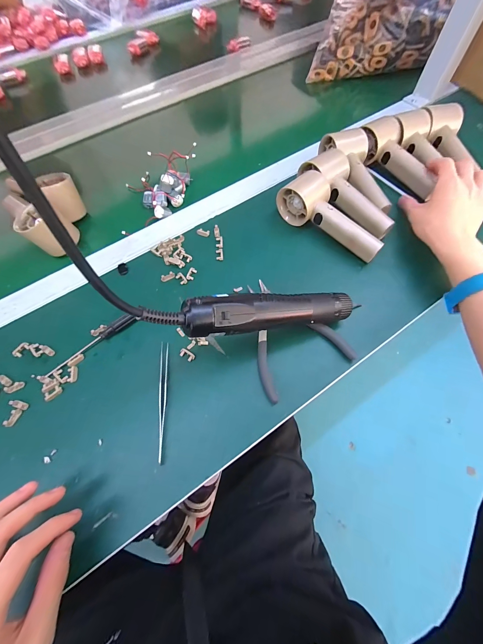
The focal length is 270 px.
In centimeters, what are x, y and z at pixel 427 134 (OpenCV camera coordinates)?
(29.8, -30.0, 42.5)

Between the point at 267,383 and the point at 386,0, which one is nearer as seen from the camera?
the point at 267,383

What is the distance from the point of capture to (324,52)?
56.4 cm

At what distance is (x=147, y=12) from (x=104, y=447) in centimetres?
105.9

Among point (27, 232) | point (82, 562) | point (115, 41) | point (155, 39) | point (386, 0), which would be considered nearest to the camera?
point (82, 562)

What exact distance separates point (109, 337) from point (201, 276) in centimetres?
14.2

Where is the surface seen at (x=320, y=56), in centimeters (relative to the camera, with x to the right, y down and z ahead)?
(16.7, -56.5, 56.6)

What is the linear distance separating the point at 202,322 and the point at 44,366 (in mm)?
227

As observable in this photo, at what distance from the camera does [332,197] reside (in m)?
0.397

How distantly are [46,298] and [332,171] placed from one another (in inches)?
17.33

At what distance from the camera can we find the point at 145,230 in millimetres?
406

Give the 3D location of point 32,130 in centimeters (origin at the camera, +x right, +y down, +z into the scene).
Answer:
(-41.1, -37.7, 52.5)

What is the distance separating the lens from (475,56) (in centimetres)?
48.8

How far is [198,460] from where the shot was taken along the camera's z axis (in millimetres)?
280

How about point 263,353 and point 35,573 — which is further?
point 263,353

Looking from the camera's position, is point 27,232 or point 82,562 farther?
point 27,232

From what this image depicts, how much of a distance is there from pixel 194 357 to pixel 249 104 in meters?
1.100

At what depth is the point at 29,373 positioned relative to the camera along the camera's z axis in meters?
0.316

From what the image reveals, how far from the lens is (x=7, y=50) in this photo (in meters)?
0.637

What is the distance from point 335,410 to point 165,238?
0.858 metres

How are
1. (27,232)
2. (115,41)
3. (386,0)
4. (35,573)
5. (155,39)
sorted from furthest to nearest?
(115,41), (155,39), (386,0), (27,232), (35,573)

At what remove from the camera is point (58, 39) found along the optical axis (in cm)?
66.7

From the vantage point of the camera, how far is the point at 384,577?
70.0cm
